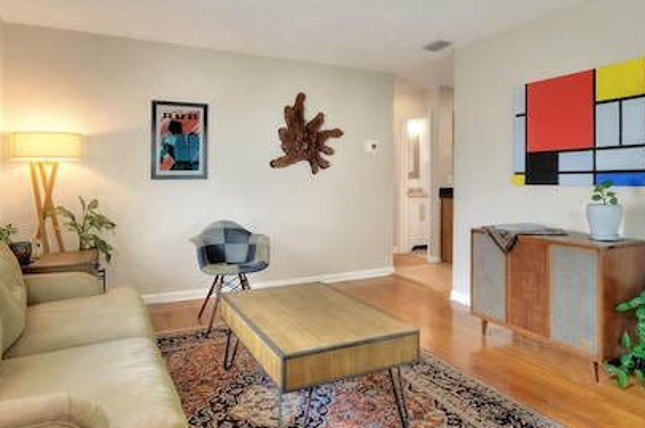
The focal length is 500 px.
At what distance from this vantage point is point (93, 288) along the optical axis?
320 centimetres

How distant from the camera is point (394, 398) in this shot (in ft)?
8.56

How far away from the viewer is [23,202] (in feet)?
14.9

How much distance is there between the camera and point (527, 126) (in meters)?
3.67

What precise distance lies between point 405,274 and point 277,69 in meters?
2.75

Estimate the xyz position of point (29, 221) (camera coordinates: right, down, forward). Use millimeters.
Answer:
(-2390, 60, 4554)

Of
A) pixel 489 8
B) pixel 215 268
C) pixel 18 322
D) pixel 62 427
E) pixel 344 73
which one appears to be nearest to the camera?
pixel 62 427

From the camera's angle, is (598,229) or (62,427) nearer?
(62,427)

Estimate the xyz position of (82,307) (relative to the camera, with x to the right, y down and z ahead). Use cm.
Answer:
(-123, 49, 283)

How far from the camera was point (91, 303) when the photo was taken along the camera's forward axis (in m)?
2.91

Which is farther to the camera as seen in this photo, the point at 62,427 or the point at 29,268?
the point at 29,268

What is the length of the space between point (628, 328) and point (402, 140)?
18.1ft

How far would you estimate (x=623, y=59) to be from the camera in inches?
115

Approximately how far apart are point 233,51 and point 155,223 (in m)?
1.81

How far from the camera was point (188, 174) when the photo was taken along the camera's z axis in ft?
16.3

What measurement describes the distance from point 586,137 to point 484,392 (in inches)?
72.2

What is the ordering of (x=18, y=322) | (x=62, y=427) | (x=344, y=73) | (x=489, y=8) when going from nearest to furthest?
1. (x=62, y=427)
2. (x=18, y=322)
3. (x=489, y=8)
4. (x=344, y=73)

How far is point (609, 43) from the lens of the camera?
3.01m

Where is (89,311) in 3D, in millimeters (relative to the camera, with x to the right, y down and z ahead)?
(-1164, 494, 2767)

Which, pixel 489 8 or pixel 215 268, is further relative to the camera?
pixel 215 268

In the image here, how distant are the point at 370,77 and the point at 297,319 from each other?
3.85 meters

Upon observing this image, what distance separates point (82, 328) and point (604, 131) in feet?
10.5

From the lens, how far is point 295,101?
5.32 metres
